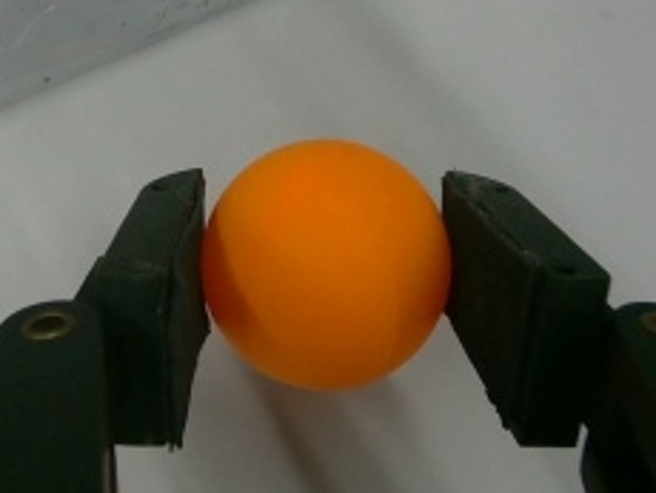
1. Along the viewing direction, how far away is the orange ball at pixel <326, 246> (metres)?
0.076 m
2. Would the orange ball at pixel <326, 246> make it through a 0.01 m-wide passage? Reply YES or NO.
NO
